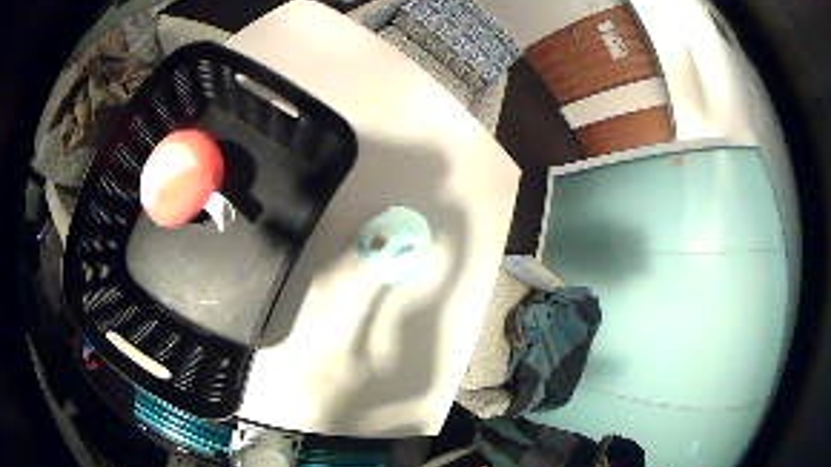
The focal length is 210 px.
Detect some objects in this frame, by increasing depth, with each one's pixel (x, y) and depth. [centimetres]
light blue round object: [396, 242], 28.7 cm
dark blue bag: [551, 333], 111.3 cm

